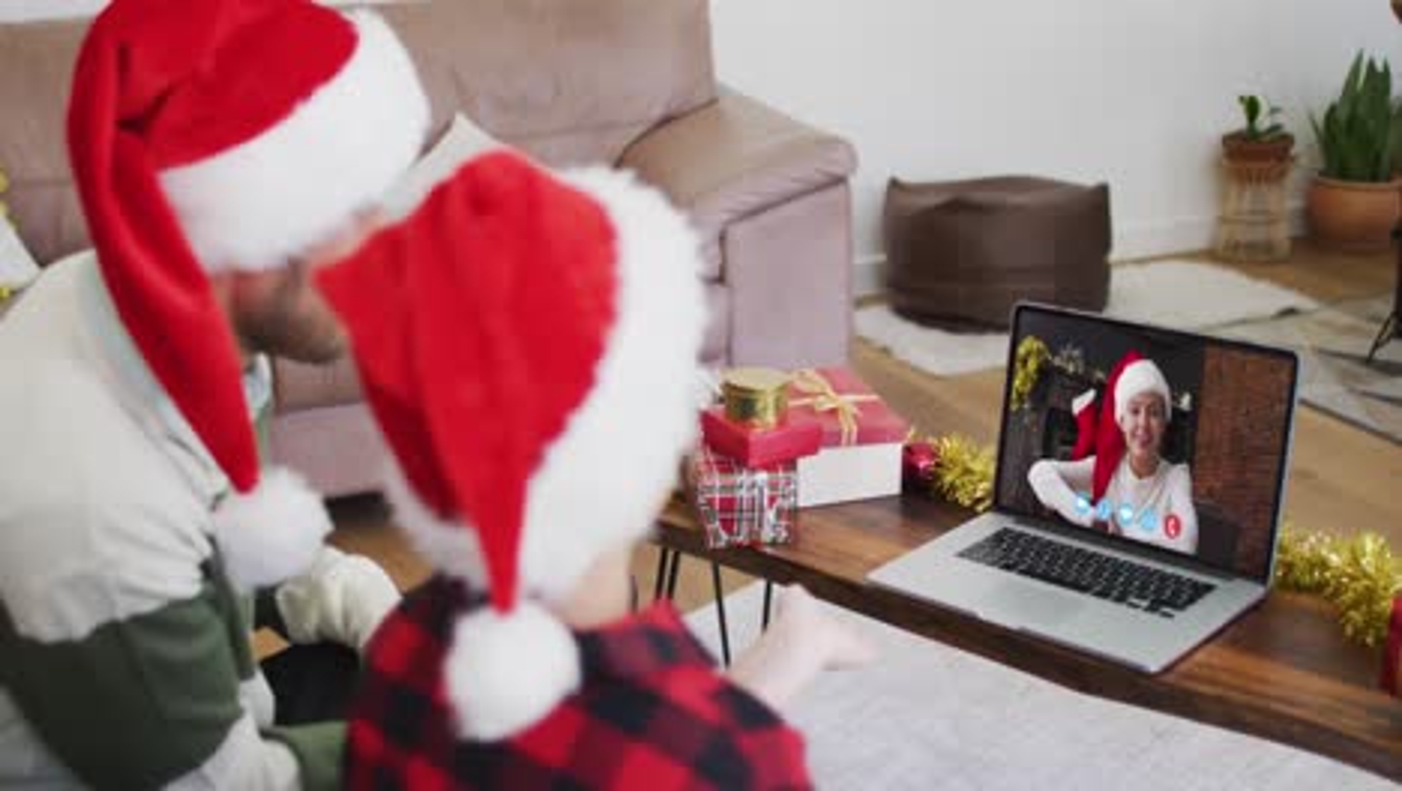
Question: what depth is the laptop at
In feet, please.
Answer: 8.5 feet

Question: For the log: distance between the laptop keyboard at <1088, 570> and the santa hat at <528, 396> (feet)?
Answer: 3.1 feet

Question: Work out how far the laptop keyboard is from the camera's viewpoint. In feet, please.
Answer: 8.4 feet

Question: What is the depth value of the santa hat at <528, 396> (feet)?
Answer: 5.8 feet

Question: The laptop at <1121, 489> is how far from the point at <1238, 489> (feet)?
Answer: 0.4 feet

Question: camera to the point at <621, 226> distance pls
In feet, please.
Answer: 6.0 feet

